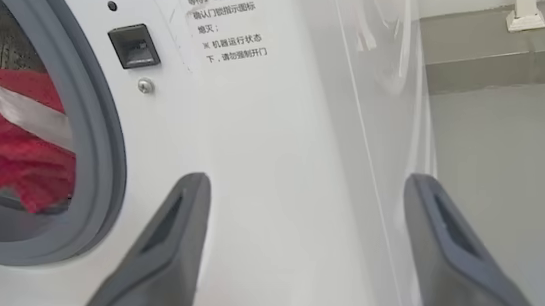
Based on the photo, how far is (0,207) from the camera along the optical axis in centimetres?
43.8

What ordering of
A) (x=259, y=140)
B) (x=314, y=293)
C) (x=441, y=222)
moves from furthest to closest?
(x=314, y=293) → (x=259, y=140) → (x=441, y=222)

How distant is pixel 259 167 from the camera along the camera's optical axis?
23.5 centimetres

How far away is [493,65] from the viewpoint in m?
0.845

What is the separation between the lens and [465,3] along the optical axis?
916 millimetres

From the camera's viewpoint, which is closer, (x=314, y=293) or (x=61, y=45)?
(x=61, y=45)

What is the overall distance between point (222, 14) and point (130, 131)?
4.31 inches

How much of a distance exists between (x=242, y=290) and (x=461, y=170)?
55.6 cm

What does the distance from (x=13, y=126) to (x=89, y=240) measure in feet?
0.313

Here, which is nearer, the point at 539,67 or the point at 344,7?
the point at 344,7

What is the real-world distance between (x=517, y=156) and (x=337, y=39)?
629mm

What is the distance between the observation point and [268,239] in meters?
0.264

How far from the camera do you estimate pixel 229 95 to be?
21.5 centimetres

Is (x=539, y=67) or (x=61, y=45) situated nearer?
(x=61, y=45)

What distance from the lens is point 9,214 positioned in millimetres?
429

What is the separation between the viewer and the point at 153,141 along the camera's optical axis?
0.891 ft

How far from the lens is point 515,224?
2.099 feet

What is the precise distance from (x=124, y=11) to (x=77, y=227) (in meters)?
0.173

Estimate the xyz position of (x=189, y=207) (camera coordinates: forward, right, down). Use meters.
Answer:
(0.091, -0.015, 0.010)

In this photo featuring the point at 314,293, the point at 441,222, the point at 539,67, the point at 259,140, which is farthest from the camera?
the point at 539,67

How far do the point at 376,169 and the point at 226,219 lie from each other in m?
0.092

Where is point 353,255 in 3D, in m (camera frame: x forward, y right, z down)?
(0.254, 0.042, 0.052)

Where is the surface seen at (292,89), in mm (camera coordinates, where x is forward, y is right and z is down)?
(204, 9, -27)
